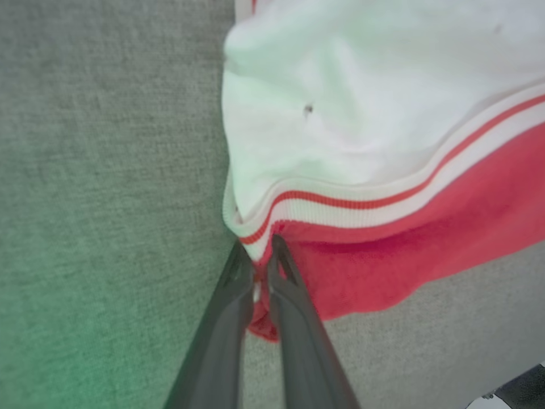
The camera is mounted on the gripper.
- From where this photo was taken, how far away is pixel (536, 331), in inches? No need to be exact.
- 7in
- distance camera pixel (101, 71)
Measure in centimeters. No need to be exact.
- 7cm
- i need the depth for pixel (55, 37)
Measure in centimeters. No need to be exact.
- 6cm
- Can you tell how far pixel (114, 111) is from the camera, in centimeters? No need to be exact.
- 7cm
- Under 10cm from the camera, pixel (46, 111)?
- Yes
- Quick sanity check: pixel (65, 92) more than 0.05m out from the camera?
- Yes
